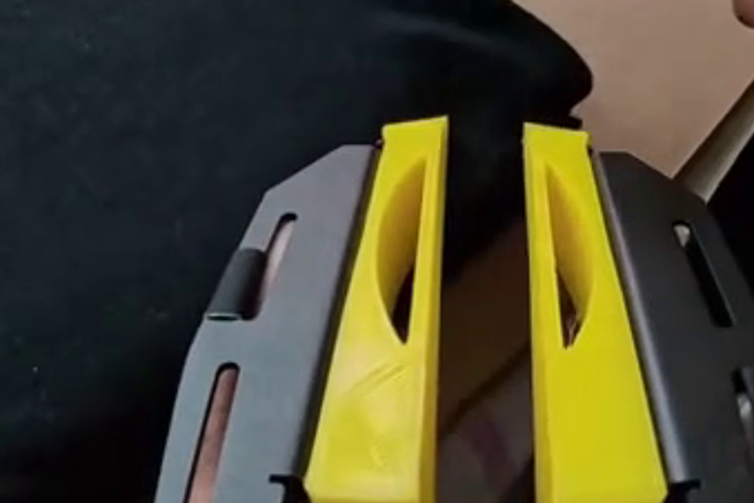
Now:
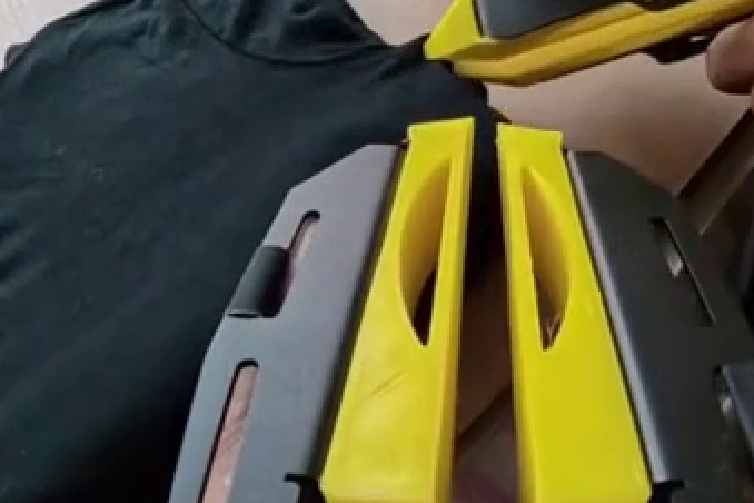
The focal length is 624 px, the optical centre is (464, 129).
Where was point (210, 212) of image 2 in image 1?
[246, 104]
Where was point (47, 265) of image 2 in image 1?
[21, 140]
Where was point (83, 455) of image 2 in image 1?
[114, 371]
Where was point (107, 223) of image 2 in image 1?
[101, 101]
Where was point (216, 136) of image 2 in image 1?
[241, 25]
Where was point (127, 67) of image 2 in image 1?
out of view
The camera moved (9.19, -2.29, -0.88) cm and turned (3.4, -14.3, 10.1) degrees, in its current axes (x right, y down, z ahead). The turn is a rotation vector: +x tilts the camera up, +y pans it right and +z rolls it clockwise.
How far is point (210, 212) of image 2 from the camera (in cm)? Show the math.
In image 1: (246, 104)
Lens distortion: too large to triangulate
Depth ~ 27.2 cm
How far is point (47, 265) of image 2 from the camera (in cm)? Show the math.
In image 1: (21, 140)
Lens distortion: too large to triangulate
Depth ~ 27.6 cm
